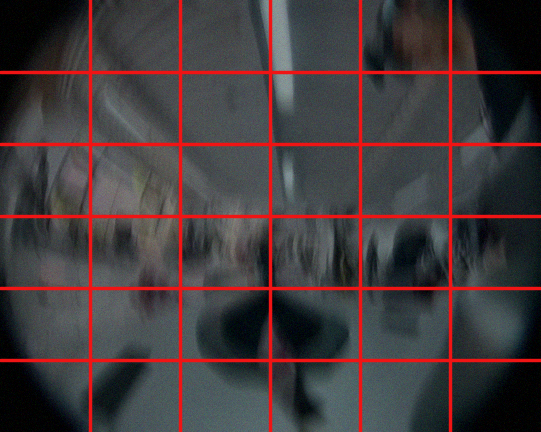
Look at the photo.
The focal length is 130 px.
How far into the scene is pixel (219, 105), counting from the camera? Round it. 5ft
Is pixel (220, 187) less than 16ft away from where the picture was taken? Yes
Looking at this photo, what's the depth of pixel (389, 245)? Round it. 14ft
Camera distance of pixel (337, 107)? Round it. 4ft
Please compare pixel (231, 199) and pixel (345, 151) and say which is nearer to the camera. Pixel (345, 151)
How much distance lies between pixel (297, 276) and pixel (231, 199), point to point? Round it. 11ft
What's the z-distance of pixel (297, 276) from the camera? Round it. 7ft
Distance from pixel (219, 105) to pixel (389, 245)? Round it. 23ft
